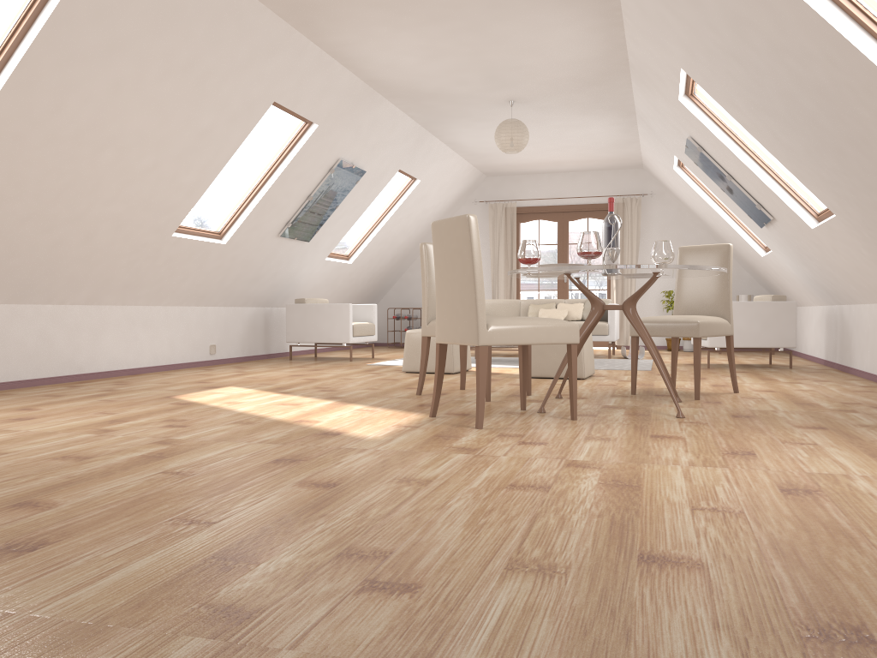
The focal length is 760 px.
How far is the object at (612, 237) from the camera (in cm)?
429.3
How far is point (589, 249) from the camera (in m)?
3.875
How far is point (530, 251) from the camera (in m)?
4.322
